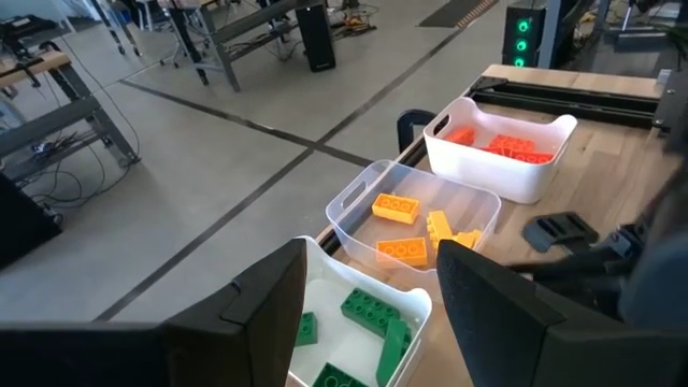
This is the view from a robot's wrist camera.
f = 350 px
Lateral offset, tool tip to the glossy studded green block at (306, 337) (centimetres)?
5.8 to the left
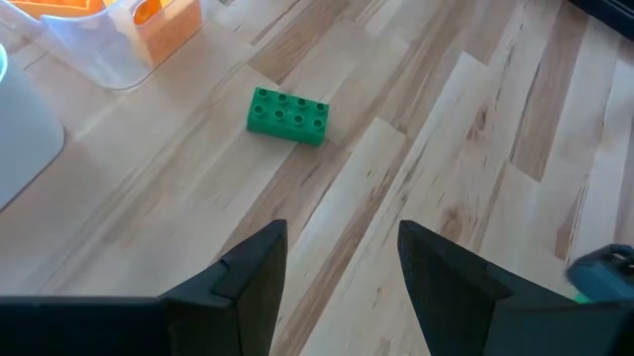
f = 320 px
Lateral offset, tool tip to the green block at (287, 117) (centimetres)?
3.7 to the left
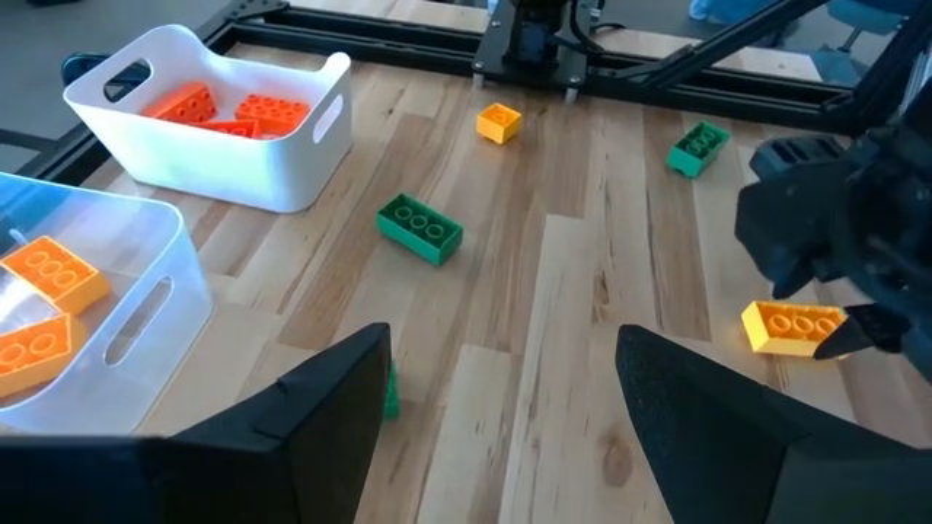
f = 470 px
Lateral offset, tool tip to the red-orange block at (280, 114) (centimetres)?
19.3 to the left
